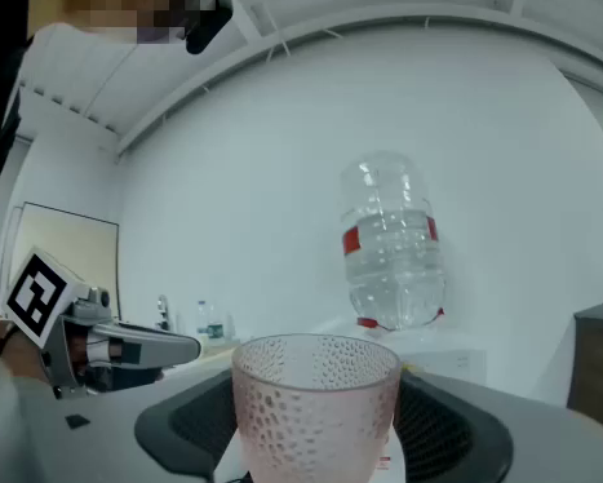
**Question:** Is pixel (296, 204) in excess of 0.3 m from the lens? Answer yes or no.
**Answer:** Yes

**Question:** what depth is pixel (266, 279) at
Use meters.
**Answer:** 0.781

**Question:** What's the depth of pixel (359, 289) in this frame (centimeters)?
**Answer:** 41.7

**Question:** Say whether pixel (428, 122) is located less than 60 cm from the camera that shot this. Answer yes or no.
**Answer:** No

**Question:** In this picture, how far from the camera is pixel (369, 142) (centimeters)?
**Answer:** 77.7

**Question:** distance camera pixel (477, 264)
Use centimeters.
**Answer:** 51.6

